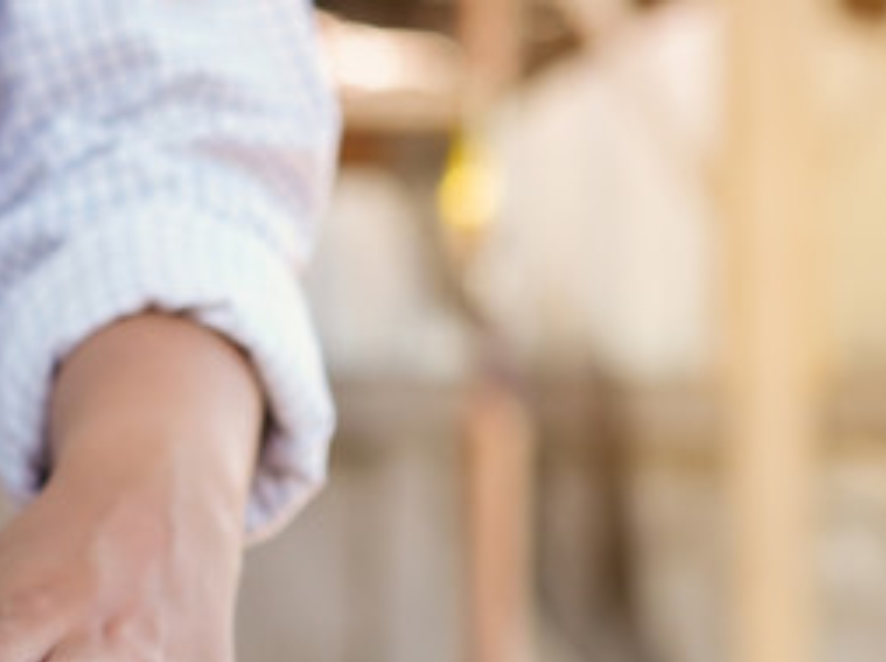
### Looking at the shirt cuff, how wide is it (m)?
0.11

